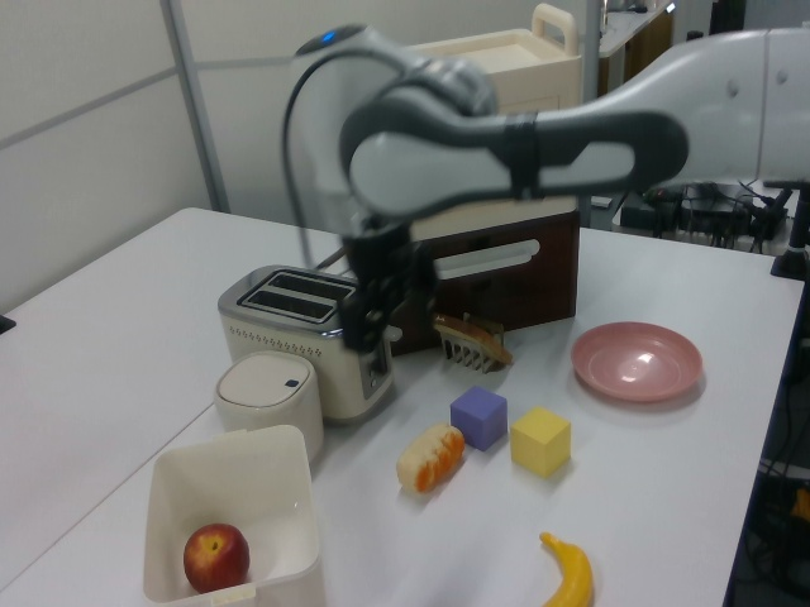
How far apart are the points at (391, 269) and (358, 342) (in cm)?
8.0
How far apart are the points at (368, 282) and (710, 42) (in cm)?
37.5
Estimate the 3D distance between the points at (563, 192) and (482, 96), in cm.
13.3
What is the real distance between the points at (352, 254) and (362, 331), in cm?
7.9
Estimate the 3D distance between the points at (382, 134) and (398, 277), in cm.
25.6
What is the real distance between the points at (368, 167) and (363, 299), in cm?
22.2
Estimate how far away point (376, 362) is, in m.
0.82
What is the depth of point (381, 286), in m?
0.79
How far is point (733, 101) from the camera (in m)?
0.54
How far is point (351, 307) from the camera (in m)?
0.77
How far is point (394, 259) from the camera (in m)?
0.76
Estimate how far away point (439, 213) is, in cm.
60.8
